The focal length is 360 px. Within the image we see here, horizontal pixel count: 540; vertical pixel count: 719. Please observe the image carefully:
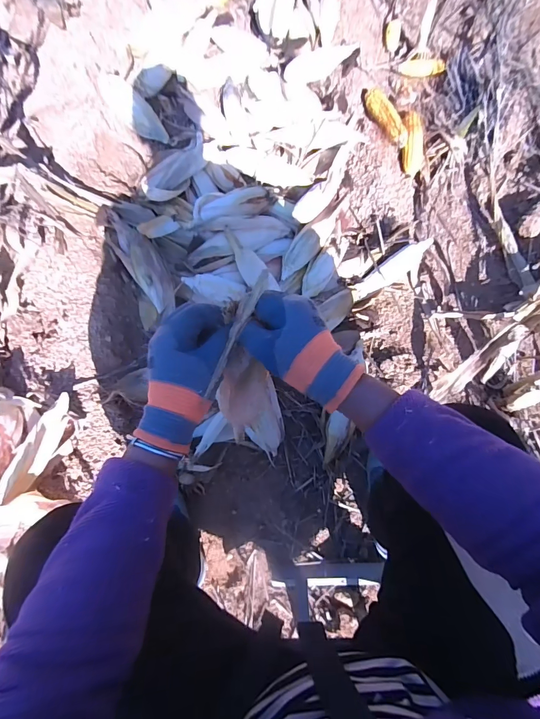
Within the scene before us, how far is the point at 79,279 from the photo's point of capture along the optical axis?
2.601ft

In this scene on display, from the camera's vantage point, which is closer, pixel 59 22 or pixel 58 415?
pixel 58 415

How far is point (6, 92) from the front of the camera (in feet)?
3.658

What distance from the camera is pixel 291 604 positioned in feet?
2.368

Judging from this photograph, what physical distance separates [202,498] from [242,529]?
0.105 m

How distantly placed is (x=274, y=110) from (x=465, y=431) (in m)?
0.941

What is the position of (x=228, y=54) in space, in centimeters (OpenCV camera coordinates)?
(-11.9, -87.2, 103.1)

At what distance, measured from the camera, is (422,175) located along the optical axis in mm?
882

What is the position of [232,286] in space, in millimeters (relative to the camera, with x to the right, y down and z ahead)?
(-82, -160, 788)

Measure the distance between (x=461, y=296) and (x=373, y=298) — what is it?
21.1 cm

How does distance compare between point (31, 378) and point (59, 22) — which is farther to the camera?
point (59, 22)

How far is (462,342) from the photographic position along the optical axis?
2.648 feet

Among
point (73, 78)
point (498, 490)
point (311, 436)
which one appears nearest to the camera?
point (498, 490)

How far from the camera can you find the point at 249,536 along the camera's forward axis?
758 millimetres

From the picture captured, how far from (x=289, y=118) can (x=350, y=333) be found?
57.6 centimetres

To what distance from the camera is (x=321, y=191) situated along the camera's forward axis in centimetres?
81.8

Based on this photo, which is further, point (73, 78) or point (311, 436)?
point (73, 78)

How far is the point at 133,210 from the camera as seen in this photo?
0.837 metres

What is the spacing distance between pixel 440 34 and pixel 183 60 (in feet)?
2.298

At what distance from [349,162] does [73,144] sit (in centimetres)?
68.9

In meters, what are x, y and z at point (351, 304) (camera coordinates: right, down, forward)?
(0.180, -0.121, 0.795)

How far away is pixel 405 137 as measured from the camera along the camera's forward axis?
0.877 m

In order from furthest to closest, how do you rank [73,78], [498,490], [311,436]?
[73,78], [311,436], [498,490]
